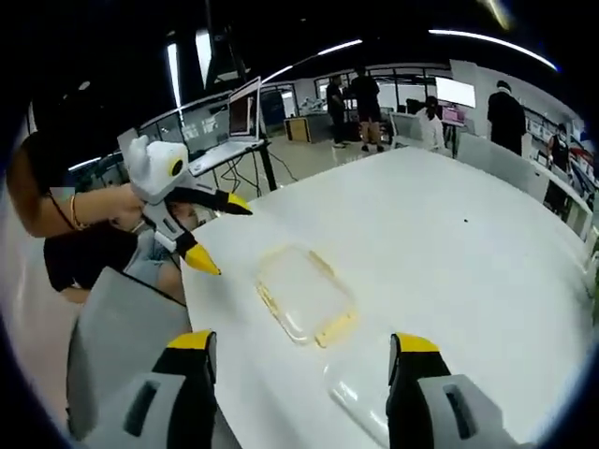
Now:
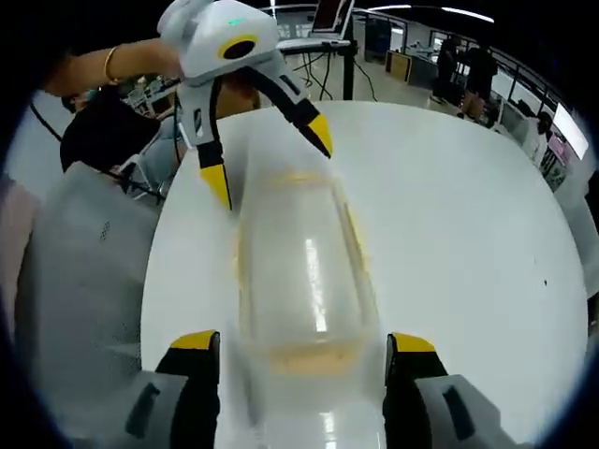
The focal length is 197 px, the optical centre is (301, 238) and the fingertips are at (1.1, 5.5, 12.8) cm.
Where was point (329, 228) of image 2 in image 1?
[309, 271]
